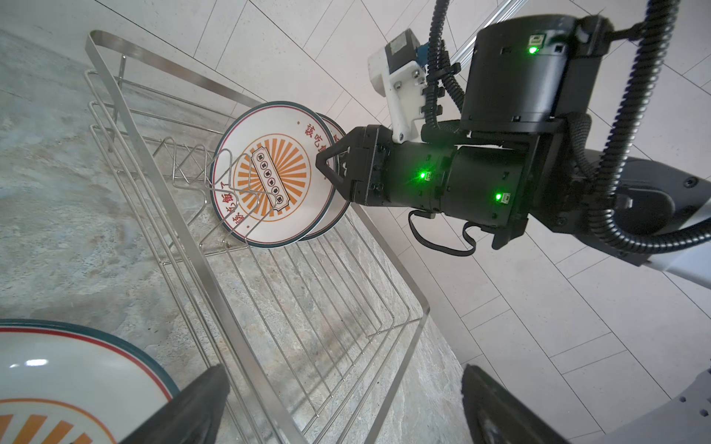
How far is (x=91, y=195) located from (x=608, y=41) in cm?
42.1

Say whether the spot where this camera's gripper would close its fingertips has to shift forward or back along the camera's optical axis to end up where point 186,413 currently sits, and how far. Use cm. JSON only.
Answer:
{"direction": "back", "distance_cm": 2.6}

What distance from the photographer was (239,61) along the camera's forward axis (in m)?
0.460

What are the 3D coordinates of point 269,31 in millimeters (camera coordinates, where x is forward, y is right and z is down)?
(446, -133, -346)

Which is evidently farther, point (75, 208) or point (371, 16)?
point (371, 16)

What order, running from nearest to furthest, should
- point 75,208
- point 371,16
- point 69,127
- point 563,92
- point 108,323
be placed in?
1. point 563,92
2. point 108,323
3. point 75,208
4. point 69,127
5. point 371,16

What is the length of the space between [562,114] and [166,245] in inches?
14.22

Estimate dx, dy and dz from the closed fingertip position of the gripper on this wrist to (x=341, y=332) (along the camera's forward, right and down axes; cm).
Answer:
(29.3, -0.2, 8.9)

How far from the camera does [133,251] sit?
0.246m

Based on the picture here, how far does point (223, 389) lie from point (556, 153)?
220mm

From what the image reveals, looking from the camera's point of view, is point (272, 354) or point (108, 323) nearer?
point (108, 323)

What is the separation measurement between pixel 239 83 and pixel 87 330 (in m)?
0.472

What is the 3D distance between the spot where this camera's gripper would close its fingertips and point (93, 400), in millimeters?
172

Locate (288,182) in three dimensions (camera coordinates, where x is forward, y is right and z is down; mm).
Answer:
(326, -72, -66)

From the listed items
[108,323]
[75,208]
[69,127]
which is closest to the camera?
[108,323]

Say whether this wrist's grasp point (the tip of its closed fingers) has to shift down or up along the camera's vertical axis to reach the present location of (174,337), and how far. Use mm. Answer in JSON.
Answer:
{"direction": "down", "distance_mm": 35}

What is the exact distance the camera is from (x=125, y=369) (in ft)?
0.552

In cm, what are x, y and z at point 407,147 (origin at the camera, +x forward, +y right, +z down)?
(22.4, 5.8, -7.6)

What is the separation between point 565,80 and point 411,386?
0.440 meters

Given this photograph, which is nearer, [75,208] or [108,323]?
[108,323]

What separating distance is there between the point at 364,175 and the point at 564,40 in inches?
5.76

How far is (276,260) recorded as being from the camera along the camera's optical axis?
0.378 m

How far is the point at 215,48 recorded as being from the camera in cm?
42.7

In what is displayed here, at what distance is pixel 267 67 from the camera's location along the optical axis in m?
0.491

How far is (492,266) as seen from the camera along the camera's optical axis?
0.665m

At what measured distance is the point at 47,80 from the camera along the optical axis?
11.41 inches

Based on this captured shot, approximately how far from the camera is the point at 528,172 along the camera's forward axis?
0.555 ft
